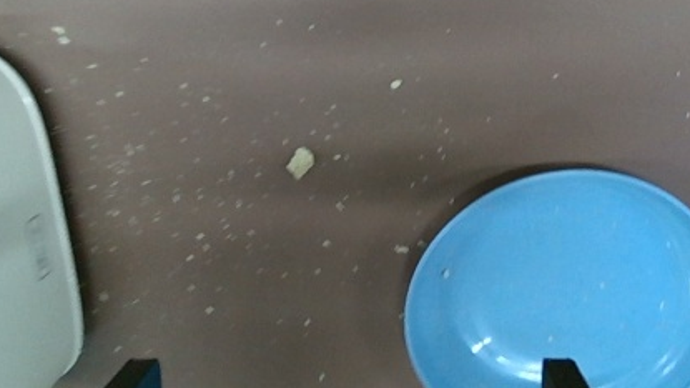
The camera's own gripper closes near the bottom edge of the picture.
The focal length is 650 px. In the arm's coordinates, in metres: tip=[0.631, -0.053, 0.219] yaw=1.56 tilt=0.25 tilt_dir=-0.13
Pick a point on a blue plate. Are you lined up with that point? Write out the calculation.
Blue plate: pixel (567, 305)
Spot straight below the gripper: (387, 105)
Error right in the image ~ 0.113 m
Error up in the image ~ -0.134 m
Image right, in the arm's axes = (cos(yaw), sin(yaw)) = (cos(1.56), sin(1.56)) = (0.011, 1.000)
Image up, in the arm's axes = (-sin(yaw), cos(yaw)) = (-1.000, 0.011)
Move = error right * image right + error up * image up = 0.113 * (0.011, 1.000) + (-0.134) * (-1.000, 0.011) = (0.135, 0.112) m
Goal = tip + move = (0.631, -0.053) + (0.135, 0.112) = (0.766, 0.059) m
Length of the move = sqrt(0.135**2 + 0.112**2) = 0.175 m
Lined up (within 0.02 m)? 0.175 >= 0.02, so no
